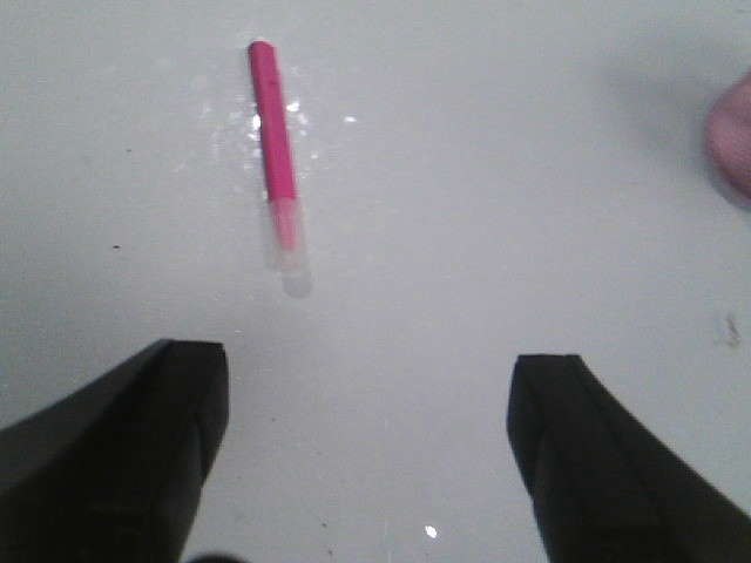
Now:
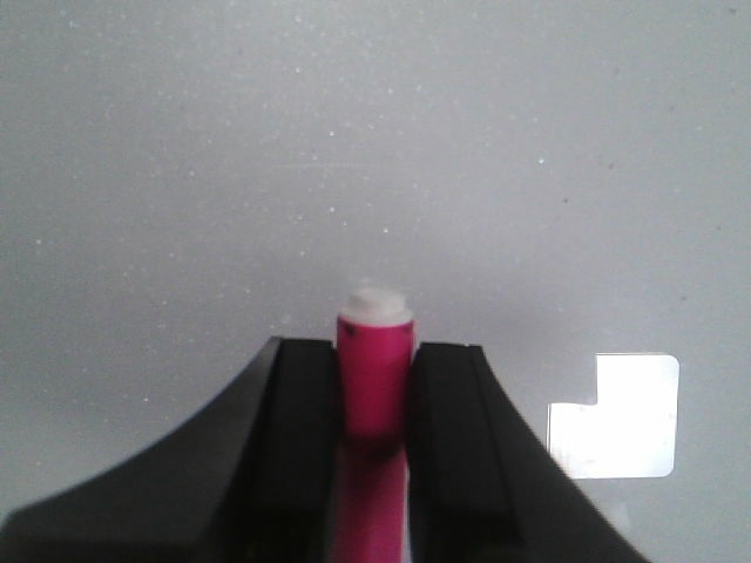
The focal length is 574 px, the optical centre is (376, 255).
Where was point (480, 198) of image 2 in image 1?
[303, 19]
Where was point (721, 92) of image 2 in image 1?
out of view
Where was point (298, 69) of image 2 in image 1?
out of view
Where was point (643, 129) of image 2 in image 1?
out of view
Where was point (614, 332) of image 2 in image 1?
[360, 59]
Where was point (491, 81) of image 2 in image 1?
out of view
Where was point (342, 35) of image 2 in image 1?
out of view
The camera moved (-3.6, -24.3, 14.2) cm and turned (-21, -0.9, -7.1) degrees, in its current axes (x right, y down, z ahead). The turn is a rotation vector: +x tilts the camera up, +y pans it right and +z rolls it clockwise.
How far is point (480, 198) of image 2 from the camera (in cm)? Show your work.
Match in image 1: (303, 19)
Lens distortion: small
Corrected for the turn = (303, 19) rotated by (21, 0.9, 7.1) degrees = (347, -295)
Disparity in y = -295 - 198 = -493 px
Pixels from centre = -295 - 255 = -550 px
Depth = (focal length · move down - pixels from centre · move ahead) / disparity = (574 · (-24.3) - (-550) · 14.2) / (-493) = (-13948.2 - (-7810)) / (-493) = -6138.2 / (-493) = 12.5 cm
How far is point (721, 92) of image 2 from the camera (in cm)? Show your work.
Match in image 1: out of view, so can't triangulate
Depth ≈ 12.4 cm
